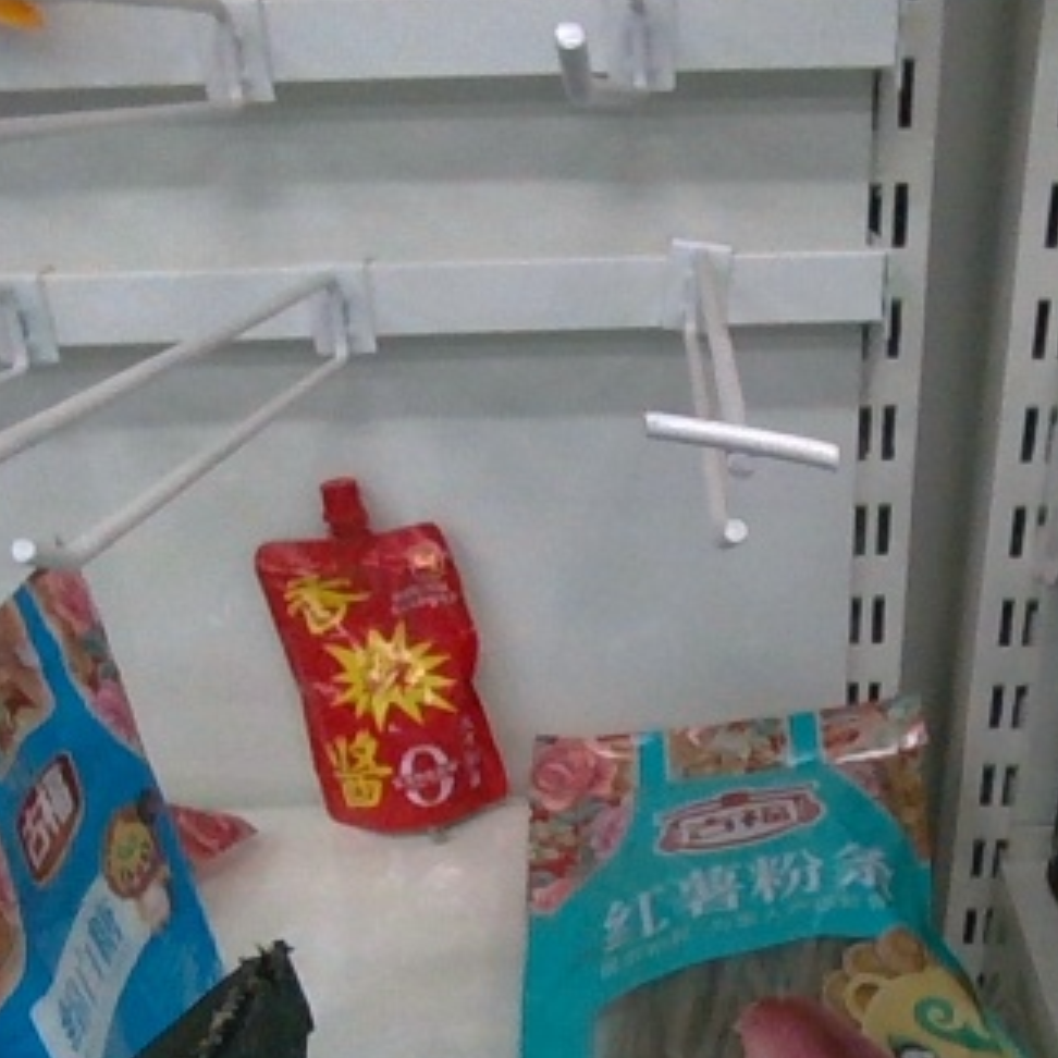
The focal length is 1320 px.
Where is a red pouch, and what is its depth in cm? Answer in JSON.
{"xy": [367, 602], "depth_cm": 62.4}
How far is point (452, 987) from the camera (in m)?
0.565
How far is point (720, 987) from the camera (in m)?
0.501
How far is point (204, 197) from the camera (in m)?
0.533
